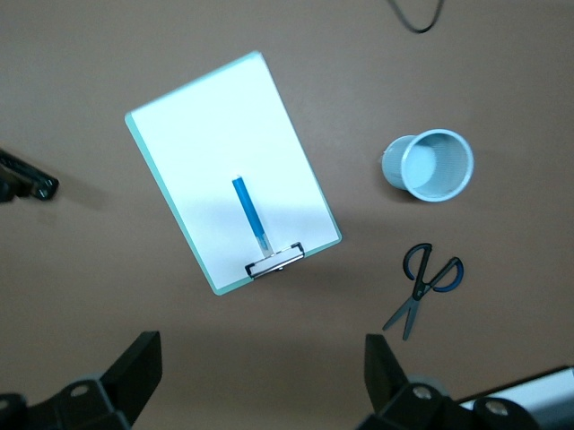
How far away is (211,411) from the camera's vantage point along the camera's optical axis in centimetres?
59.0

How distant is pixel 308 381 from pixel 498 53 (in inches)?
23.06

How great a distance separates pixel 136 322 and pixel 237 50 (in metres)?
0.45

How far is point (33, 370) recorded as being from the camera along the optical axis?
57.7cm

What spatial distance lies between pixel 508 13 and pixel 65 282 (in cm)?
78.2

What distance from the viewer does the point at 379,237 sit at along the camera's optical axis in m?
0.54

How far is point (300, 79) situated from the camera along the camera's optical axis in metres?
0.50

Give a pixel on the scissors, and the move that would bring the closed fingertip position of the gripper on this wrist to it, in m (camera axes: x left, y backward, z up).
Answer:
(420, 290), offset (-0.219, -0.386, -0.058)

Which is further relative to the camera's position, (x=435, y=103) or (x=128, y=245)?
(x=128, y=245)

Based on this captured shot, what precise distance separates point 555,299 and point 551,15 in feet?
1.41

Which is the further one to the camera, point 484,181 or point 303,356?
point 303,356

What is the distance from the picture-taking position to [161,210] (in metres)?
0.53

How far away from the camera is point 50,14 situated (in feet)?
1.61

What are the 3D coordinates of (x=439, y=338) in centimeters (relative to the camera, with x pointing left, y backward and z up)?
(-24.6, -56.7, -20.0)

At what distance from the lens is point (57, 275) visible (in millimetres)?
551

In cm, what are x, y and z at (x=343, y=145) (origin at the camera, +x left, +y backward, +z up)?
(-8.2, -51.9, 10.6)

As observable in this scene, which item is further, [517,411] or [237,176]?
[237,176]

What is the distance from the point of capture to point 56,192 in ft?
1.74
